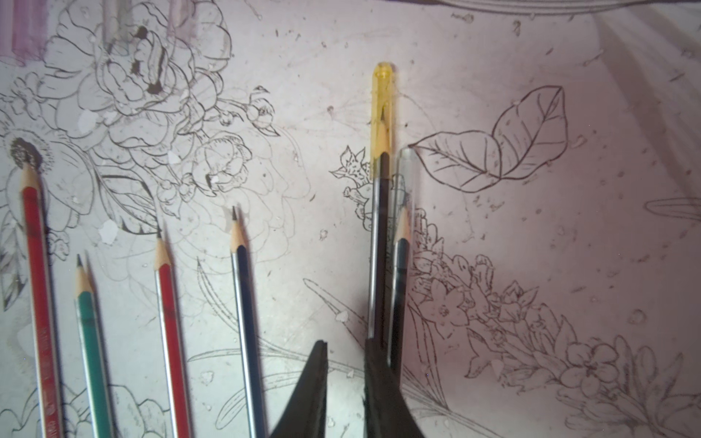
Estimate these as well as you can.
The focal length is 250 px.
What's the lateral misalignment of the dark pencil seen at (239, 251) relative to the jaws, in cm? Left 5.0 cm
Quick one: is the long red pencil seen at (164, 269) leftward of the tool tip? Yes
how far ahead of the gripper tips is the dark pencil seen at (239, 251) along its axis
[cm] Approximately 3.4 cm
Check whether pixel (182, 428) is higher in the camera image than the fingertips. No
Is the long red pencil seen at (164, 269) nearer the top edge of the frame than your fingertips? Yes
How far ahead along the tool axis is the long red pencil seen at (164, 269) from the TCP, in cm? Approximately 3.5 cm
